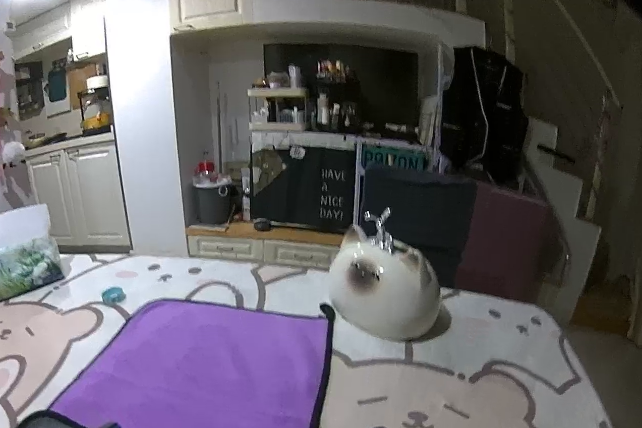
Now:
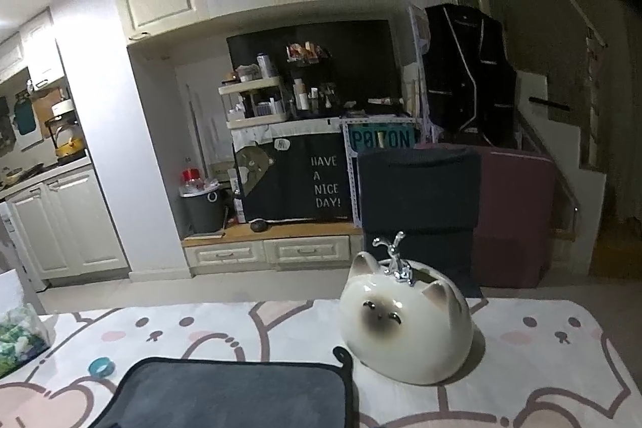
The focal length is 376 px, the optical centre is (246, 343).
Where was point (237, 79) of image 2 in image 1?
[266, 85]
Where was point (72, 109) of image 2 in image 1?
[106, 85]
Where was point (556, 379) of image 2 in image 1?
[512, 356]
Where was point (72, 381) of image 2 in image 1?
[84, 303]
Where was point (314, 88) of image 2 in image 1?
[336, 105]
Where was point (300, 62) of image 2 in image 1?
[328, 79]
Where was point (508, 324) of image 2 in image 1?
[474, 312]
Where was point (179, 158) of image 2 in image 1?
[197, 150]
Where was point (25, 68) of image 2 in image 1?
[69, 38]
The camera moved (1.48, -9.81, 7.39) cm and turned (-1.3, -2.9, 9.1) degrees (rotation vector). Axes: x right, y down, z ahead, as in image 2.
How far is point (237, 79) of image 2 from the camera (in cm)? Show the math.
In image 1: (266, 85)
Lens distortion: too large to triangulate
Depth by eye ≈ 167.0 cm
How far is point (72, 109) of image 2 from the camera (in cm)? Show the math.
In image 1: (106, 85)
Lens distortion: too large to triangulate
Depth by eye ≈ 180.3 cm
